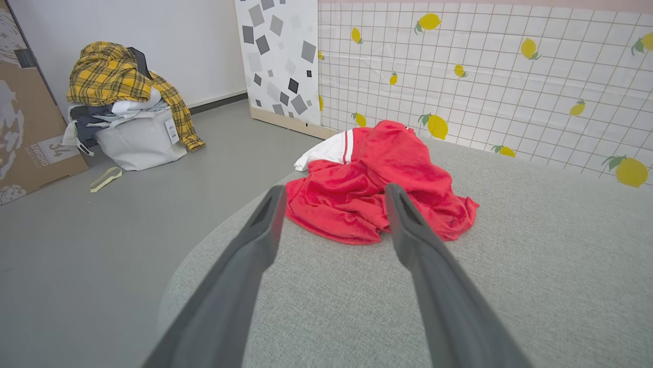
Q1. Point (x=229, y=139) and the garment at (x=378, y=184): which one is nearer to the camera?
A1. The garment at (x=378, y=184).

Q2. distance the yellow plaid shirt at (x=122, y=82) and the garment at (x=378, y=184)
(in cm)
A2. 108 centimeters.

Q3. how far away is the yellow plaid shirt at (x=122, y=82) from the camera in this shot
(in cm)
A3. 90 centimeters.

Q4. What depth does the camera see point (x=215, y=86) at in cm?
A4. 177 centimeters.

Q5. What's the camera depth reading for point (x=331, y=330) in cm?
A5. 21 centimeters.

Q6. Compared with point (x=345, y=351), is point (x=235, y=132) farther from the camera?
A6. Yes.

